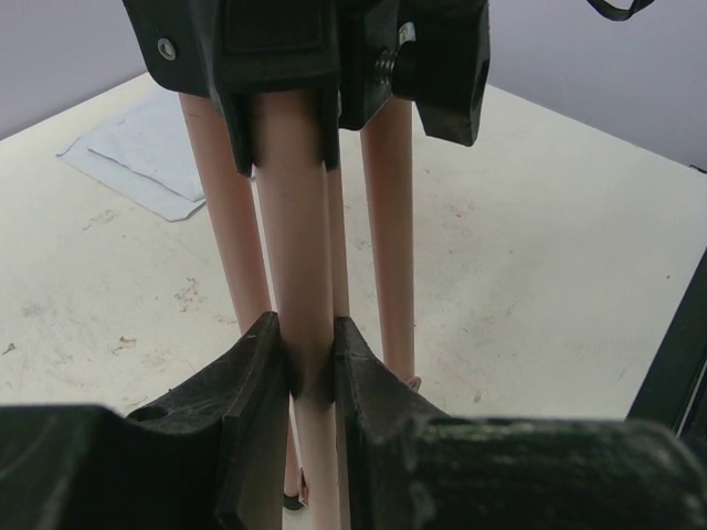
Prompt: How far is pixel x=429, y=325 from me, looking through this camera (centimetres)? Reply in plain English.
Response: In this image, the depth of pixel x=429, y=325 is roughly 42.8cm.

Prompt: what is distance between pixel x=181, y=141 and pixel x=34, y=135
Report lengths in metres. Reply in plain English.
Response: Taking depth into account, pixel x=181, y=141 and pixel x=34, y=135 are 0.183m apart.

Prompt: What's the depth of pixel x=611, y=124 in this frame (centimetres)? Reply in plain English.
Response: The camera sees pixel x=611, y=124 at a depth of 67.5cm.

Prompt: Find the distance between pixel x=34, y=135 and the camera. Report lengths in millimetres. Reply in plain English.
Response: Pixel x=34, y=135 lies at roughly 559mm from the camera.

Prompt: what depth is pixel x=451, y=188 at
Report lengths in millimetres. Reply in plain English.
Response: The z-distance from the camera to pixel x=451, y=188 is 544mm.

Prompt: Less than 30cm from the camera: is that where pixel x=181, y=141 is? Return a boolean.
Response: false

